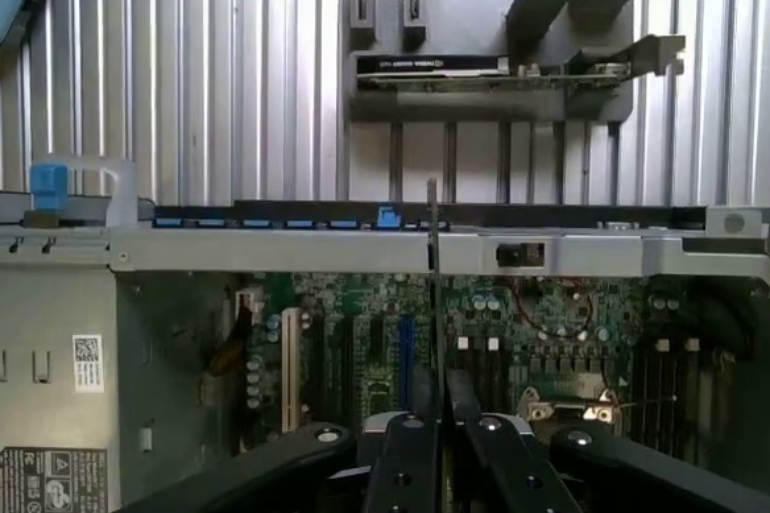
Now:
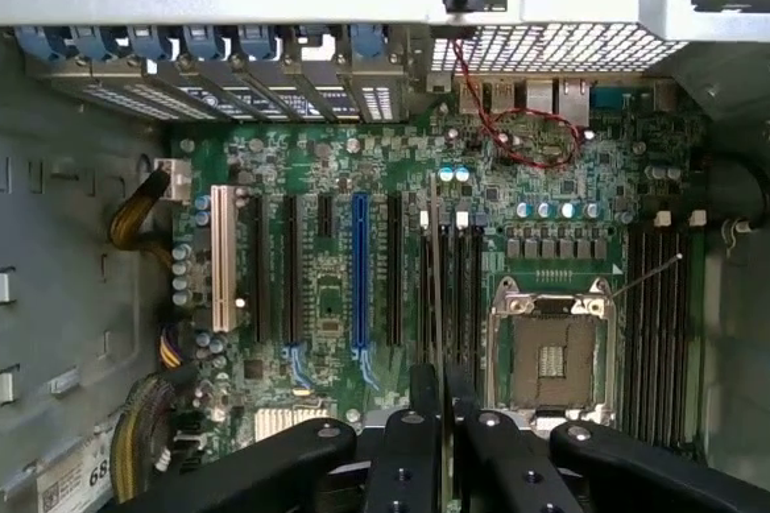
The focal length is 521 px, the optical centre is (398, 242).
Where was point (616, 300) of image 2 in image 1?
[622, 408]
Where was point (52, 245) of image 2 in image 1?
[172, 391]
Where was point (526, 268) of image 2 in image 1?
[546, 380]
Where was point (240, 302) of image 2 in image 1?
[305, 407]
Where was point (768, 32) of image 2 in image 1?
[739, 268]
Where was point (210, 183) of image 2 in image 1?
[280, 307]
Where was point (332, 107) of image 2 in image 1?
hidden
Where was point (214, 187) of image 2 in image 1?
[284, 313]
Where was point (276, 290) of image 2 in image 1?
[333, 395]
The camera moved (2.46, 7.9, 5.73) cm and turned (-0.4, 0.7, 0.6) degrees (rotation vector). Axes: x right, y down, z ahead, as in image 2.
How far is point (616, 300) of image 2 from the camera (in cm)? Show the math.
Match in image 1: (622, 408)
Lens distortion: small
Without the rotation = (622, 408) rotated by (0.4, -0.7, -0.6) degrees = (616, 401)
Disparity in y = 401 - 300 = 101 px
Pixels from centre = 401 - 242 = 159 px
Depth = (focal length * move down - pixels from centre * move ahead) / disparity = (521 * 7.9 - 159 * 5.73) / 101 = (4115.9 - 911.07) / 101 = 3204.83 / 101 = 31.7 cm
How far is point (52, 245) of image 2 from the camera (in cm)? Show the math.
Match in image 1: (172, 391)
Lens distortion: small
Without the rotation = (172, 391) rotated by (0.4, -0.7, -0.6) degrees = (166, 390)
Disparity in y = 390 - 245 = 145 px
Pixels from centre = 390 - 242 = 148 px
Depth = (focal length * move down - pixels from centre * move ahead) / disparity = (521 * 7.9 - 148 * 5.73) / 145 = (4115.9 - 848.04) / 145 = 3267.86 / 145 = 22.5 cm
